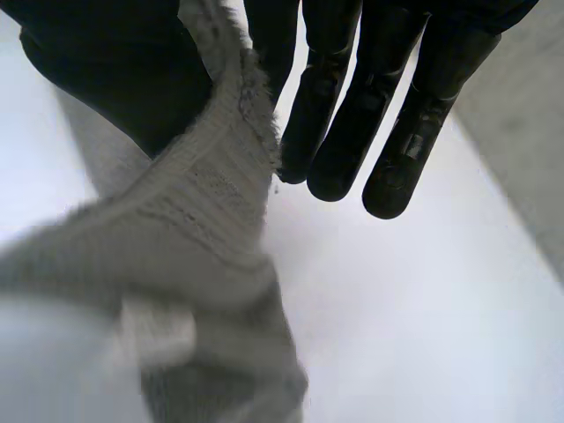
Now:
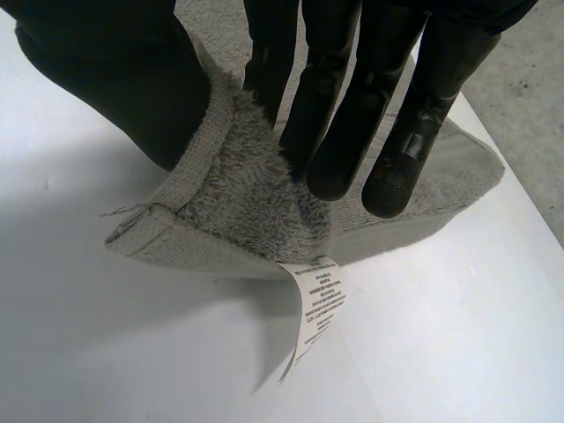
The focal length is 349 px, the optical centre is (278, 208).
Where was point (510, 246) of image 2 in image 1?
[488, 275]
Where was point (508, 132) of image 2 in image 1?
[502, 163]
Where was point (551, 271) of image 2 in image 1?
[532, 295]
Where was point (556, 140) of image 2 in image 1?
[545, 172]
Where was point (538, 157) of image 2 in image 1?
[530, 186]
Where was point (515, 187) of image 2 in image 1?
[506, 215]
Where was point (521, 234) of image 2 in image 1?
[504, 262]
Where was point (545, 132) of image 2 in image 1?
[535, 164]
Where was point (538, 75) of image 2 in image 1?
[527, 113]
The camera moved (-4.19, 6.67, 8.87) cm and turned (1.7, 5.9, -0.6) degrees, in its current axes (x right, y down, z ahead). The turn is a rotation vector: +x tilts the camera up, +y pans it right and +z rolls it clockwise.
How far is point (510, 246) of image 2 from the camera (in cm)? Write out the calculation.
In image 1: (488, 275)
Lens distortion: small
Corrected for the turn = (488, 275) rotated by (-1.7, -5.9, 0.6) degrees = (442, 284)
Shift in x = 442 - 510 = -68 px
Pixels from centre = 442 - 278 = 164 px
Depth = (focal length * move right - pixels from centre * move ahead) / shift = (349 * (-4.19) - 164 * 8.87) / (-68) = (-1462.31 - 1454.68) / (-68) = -2916.99 / (-68) = 42.9 cm
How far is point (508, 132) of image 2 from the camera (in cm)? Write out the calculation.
In image 1: (502, 163)
Lens distortion: small
Corrected for the turn = (502, 163) rotated by (-1.7, -5.9, 0.6) degrees = (454, 178)
Shift in x = 454 - 508 = -54 px
Pixels from centre = 454 - 278 = 176 px
Depth = (focal length * move right - pixels from centre * move ahead) / shift = (349 * (-4.19) - 176 * 8.87) / (-54) = (-1462.31 - 1561.12) / (-54) = -3023.43 / (-54) = 56.0 cm
